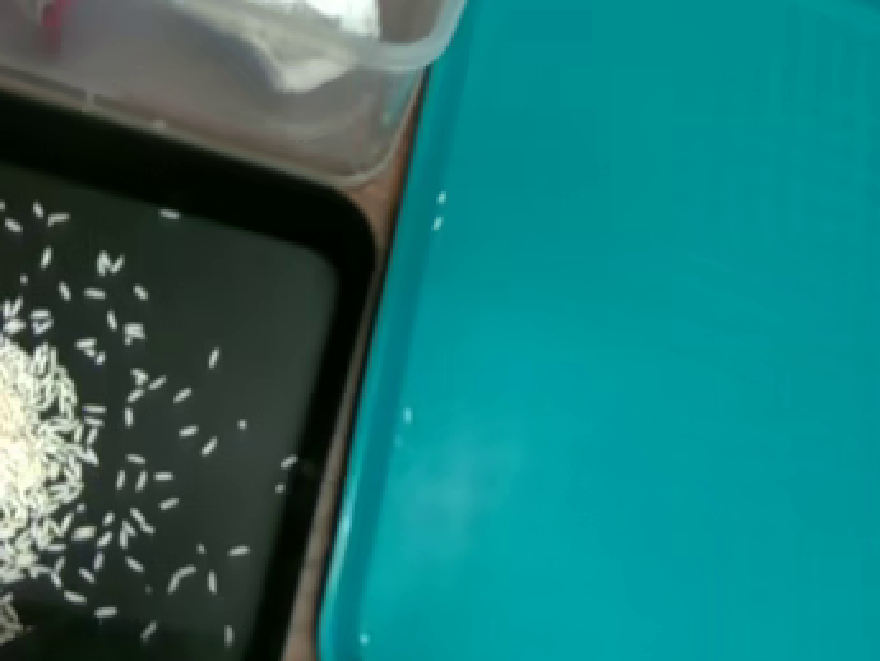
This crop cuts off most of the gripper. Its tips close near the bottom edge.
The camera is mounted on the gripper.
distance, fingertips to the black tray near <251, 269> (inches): 10.2
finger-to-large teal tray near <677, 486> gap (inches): 10.7
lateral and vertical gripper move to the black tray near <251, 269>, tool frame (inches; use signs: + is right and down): [-4.0, 1.4]
